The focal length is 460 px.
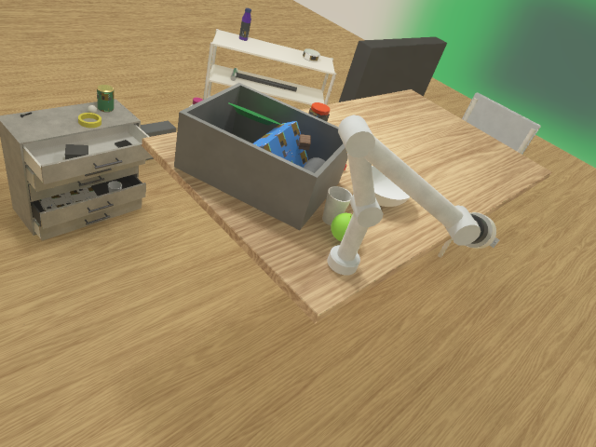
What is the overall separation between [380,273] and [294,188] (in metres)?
0.30

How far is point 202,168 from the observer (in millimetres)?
1228

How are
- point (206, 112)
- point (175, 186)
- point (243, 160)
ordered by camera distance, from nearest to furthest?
1. point (243, 160)
2. point (206, 112)
3. point (175, 186)

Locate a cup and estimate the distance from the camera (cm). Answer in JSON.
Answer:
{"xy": [335, 205], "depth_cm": 119.3}

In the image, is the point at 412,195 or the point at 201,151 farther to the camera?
the point at 201,151

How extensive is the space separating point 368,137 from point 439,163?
93.4cm

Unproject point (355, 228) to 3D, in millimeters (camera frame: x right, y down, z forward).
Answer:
(130, 12, 1033)

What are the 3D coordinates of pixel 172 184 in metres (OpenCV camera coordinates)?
(-0.747, -0.231, 2.717)

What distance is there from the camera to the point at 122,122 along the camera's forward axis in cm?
215.7

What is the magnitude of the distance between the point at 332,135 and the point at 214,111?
13.76 inches

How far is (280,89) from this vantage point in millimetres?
2365

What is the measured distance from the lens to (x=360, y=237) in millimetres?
1046

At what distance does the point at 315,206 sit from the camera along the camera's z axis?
123.7 centimetres

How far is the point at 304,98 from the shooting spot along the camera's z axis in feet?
7.73

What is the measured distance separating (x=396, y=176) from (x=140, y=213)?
6.149 feet

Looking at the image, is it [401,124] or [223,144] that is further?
[401,124]

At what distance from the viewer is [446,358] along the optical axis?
221.6 centimetres

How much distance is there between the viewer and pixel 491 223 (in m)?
1.04
